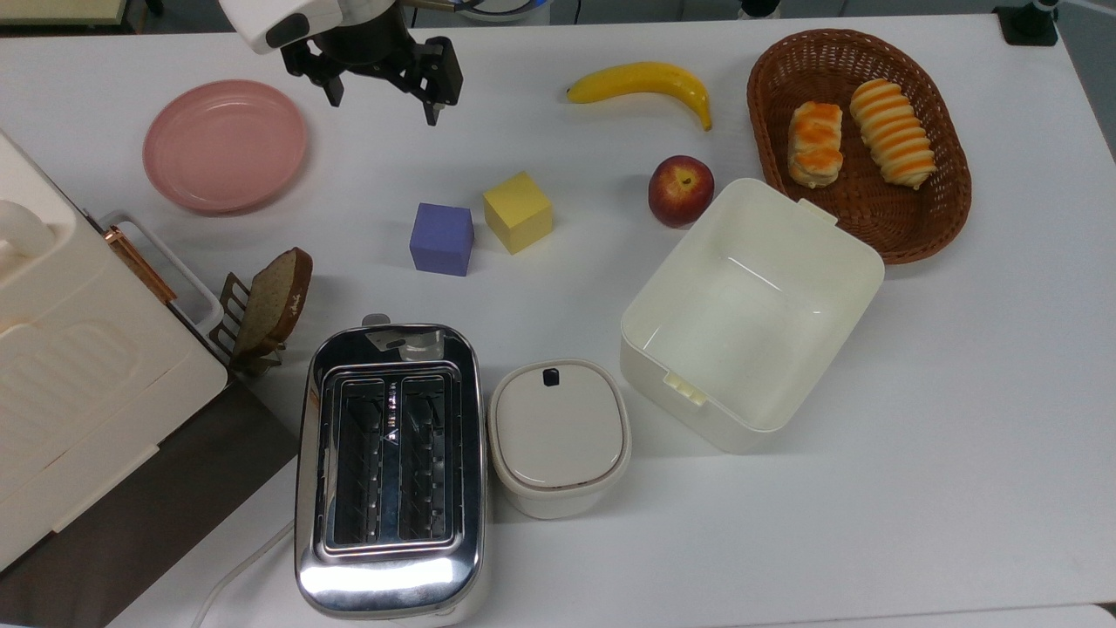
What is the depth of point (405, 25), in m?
0.62
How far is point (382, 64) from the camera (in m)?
0.64
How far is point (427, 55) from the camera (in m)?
0.63
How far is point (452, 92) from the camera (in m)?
0.67
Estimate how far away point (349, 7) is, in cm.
53.9
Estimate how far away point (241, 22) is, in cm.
52.7
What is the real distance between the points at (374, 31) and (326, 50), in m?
0.05
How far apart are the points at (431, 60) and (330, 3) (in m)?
0.11
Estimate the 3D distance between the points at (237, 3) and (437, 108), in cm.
20.9
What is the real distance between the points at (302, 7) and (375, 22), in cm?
6.3
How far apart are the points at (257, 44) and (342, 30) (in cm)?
6.5
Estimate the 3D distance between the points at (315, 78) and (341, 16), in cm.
15.4
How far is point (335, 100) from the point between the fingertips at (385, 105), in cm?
4.6
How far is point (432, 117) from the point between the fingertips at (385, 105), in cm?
5.3
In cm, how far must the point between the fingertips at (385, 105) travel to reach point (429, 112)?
5.3
